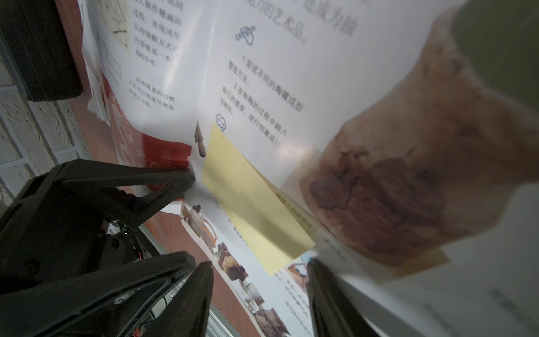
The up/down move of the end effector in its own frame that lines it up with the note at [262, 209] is 0.8 in up.
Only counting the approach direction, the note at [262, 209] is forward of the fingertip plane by 0.8 in.
